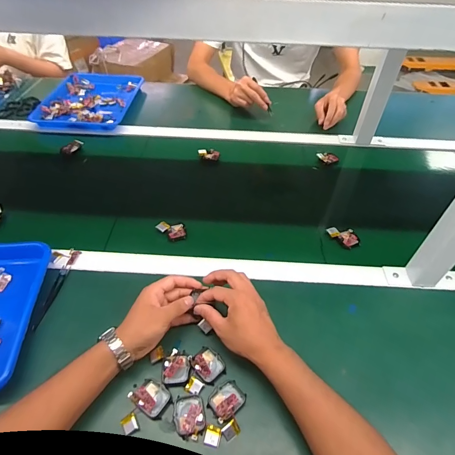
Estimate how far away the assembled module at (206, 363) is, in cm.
45.9
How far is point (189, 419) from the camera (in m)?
0.413
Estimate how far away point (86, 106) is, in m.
0.956
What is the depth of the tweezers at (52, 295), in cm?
53.9
